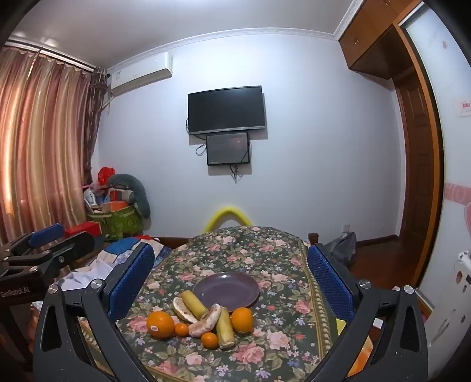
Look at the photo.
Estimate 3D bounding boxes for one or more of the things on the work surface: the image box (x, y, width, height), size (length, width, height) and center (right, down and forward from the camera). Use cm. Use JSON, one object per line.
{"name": "orange fruit", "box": [201, 332, 17, 17], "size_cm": [3.5, 2.2, 2.6], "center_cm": [-5.0, 30.7, 27.3]}
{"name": "orange fruit", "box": [147, 311, 28, 28], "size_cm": [6.1, 4.3, 4.3], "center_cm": [-16.0, 29.7, 29.2]}
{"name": "orange fruit", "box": [174, 323, 15, 14], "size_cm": [3.0, 1.6, 1.9], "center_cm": [-11.5, 30.8, 30.2]}
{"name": "orange fruit", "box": [231, 307, 23, 26], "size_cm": [4.4, 4.3, 5.0], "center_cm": [1.6, 29.0, 32.4]}

